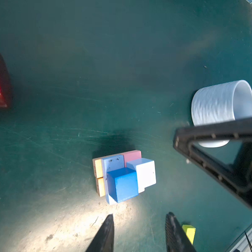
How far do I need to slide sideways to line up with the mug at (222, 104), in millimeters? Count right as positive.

154

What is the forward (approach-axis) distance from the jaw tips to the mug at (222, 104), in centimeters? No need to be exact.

19

